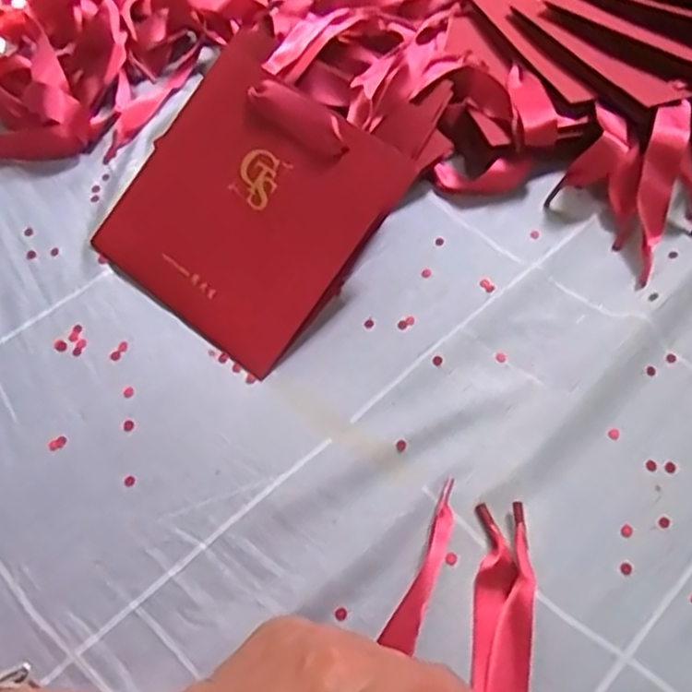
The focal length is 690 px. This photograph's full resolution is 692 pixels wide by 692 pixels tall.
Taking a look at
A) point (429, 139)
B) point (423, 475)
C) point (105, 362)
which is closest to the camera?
point (423, 475)

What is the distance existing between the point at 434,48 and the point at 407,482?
0.303 meters

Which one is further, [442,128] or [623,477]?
[442,128]

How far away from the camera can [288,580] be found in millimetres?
307

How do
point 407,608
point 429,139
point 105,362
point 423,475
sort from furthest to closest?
point 429,139
point 105,362
point 423,475
point 407,608

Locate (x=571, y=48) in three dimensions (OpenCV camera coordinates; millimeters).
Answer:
(158, -208, 485)

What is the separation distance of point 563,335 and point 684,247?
0.362 ft

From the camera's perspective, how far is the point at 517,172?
0.432 m

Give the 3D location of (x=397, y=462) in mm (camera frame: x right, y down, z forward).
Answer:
(25, 57, 338)

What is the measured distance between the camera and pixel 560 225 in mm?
432

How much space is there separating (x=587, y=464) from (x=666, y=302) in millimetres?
111

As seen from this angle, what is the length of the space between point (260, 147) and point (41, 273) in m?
0.146

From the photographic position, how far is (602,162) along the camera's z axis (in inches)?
16.50

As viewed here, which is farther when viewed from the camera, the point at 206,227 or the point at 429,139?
the point at 429,139

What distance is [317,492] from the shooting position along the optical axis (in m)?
0.331

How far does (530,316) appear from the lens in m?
0.392

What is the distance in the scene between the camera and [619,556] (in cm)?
31.9

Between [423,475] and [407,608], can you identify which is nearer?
[407,608]

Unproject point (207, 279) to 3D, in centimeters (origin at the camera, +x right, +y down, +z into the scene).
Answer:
(-7.7, -3.7, 38.3)

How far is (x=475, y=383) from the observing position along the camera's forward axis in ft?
1.201

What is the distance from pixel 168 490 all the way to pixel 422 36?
0.286m

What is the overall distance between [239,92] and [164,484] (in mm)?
222

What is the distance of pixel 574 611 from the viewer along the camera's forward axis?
0.307 meters
